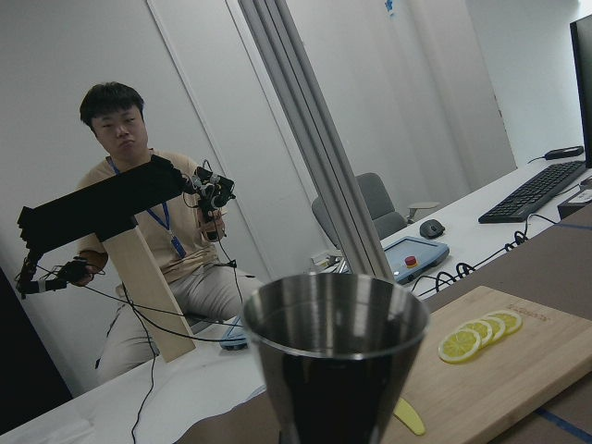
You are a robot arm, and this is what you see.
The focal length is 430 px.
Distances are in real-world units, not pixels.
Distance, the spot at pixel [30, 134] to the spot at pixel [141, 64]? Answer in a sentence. The spot at pixel [141, 64] lies at a distance from the spot at pixel [30, 134] of about 0.69 metres.
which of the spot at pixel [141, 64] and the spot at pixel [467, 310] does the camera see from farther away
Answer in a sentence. Of the spot at pixel [141, 64] and the spot at pixel [467, 310], the one with the larger depth is the spot at pixel [141, 64].
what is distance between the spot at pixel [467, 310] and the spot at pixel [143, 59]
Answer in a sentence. distance from the spot at pixel [467, 310] to the spot at pixel [143, 59] is roughly 2.33 metres
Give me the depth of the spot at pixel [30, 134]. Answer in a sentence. In this image, the depth of the spot at pixel [30, 134] is roughly 2.25 metres.
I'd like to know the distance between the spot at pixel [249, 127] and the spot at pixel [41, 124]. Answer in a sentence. A straight line from the spot at pixel [249, 127] to the spot at pixel [41, 124] would be 1.12 metres long.
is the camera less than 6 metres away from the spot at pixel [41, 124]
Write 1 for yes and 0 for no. 1
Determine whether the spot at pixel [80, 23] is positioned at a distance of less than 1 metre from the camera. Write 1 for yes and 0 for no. 0
